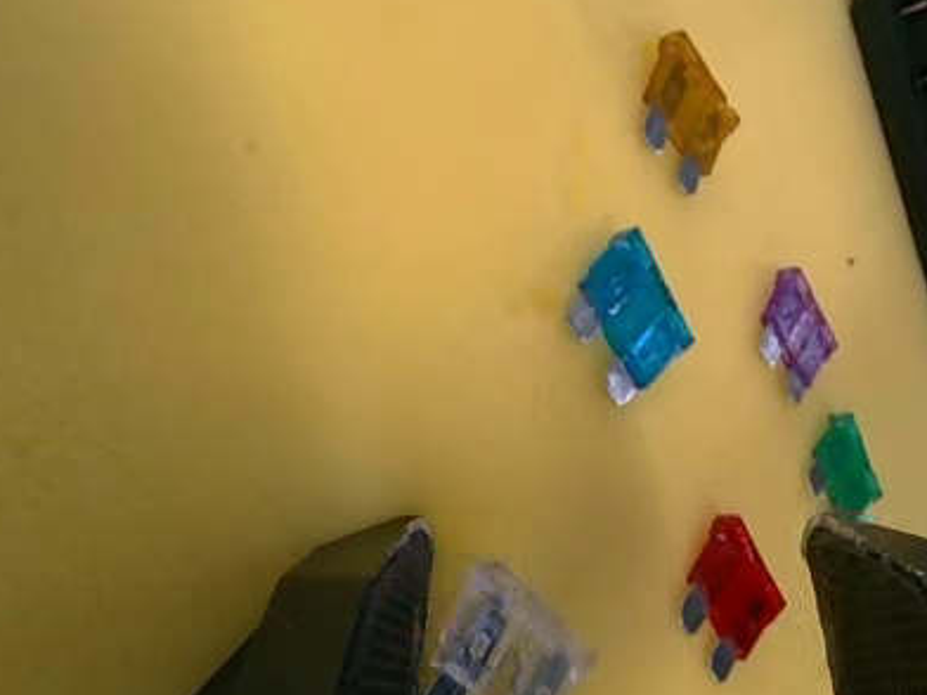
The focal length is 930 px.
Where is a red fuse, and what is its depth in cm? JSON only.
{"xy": [734, 594], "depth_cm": 13.7}
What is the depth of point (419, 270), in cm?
10.1
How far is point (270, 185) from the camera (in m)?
0.088
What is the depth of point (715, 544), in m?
0.136
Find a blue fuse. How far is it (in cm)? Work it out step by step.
Position in the image: (623, 301)
Edge pixels: (596, 260), (654, 377)
Size in the image = √((654 − 596)² + (377 − 260)²) = 131 px
Physical size ≈ 1.8 cm
Distance = focal length × physical size / size in the image = 930 × 1.8 / 131 = 12.8 cm
